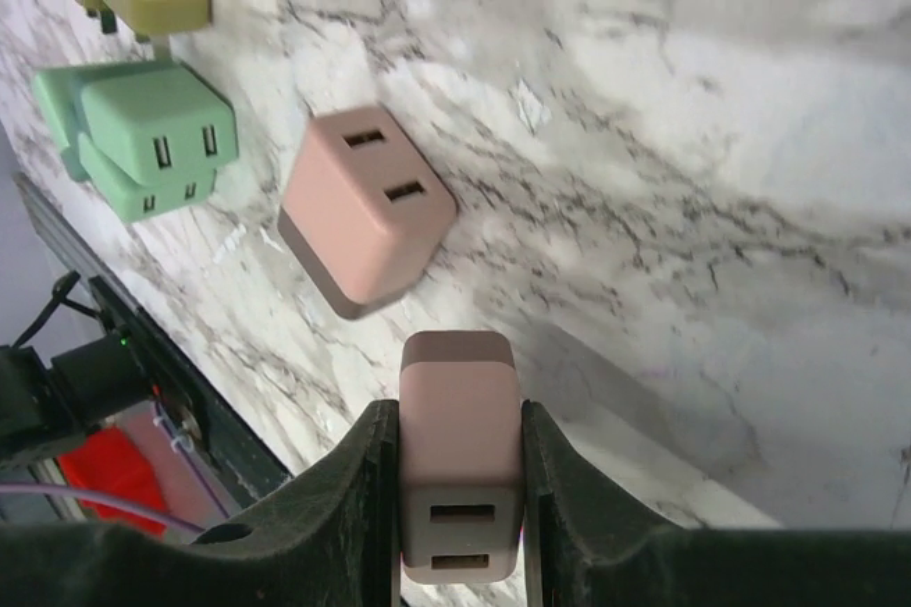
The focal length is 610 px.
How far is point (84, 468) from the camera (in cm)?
75.6
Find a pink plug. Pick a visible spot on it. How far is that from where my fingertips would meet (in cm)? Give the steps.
Where the fingertips would meet: at (466, 414), depth: about 14.9 cm
Pink plug: at (458, 444), depth: about 12.1 cm
Forward = object depth - fingertip depth = 12.1 - 14.9 = -2.8 cm
Right of the fingertips: about -0.1 cm
Down from the fingertips: about 0.3 cm
Total distance = sqrt(forward^2 + right^2 + down^2) = sqrt((-2.8)^2 + (-0.1)^2 + 0.3^2) = 2.8 cm
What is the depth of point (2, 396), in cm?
42.3
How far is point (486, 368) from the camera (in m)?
0.132
